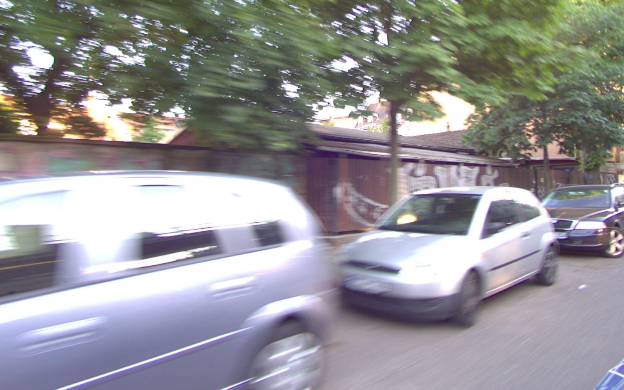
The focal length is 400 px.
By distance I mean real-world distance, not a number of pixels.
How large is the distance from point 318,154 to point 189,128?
4325 mm

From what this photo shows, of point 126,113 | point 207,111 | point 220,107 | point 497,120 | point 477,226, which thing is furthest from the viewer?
point 497,120

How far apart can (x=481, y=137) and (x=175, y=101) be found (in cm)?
1437

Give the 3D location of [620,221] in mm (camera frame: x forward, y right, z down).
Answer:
(8574, 6322, 508)

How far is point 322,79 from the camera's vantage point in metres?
5.71

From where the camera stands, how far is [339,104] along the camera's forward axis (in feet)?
23.6

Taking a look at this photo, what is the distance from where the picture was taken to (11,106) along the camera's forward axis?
7493 mm

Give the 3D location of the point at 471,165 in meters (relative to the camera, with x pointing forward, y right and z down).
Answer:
(13.40, 5.21, -0.94)

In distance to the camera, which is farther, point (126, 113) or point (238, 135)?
point (126, 113)

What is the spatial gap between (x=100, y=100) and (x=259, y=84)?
884cm

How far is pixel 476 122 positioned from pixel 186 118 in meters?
16.5

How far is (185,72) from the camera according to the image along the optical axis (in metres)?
5.12

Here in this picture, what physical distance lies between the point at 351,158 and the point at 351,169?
25cm

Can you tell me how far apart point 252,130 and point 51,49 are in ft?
8.74

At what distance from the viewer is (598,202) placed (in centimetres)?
890

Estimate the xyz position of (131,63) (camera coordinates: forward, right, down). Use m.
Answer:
(5.16, -2.38, -1.67)

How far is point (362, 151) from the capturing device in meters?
9.70

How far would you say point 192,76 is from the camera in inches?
193

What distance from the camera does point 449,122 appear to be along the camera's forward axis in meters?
31.5

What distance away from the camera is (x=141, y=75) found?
16.9ft

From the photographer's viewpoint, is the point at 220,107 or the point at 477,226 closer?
the point at 477,226

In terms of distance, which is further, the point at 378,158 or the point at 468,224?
the point at 378,158

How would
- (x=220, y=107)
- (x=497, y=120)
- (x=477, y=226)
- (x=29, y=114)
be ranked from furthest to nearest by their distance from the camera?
(x=497, y=120), (x=29, y=114), (x=220, y=107), (x=477, y=226)
